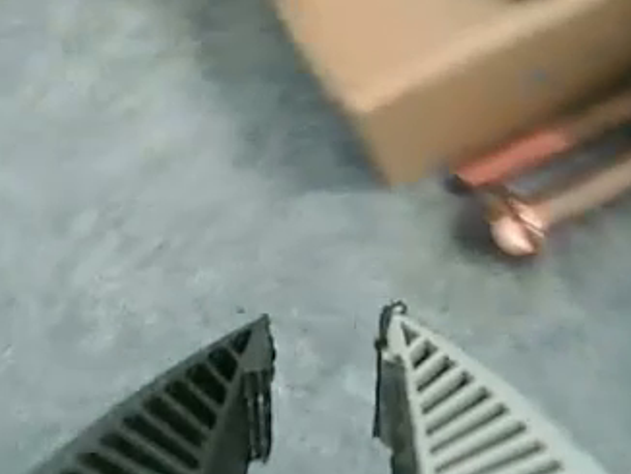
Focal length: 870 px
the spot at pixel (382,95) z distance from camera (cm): 20
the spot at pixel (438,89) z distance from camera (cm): 20
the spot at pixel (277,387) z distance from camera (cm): 23
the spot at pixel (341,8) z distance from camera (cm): 26
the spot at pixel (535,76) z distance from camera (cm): 21
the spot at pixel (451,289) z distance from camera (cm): 23
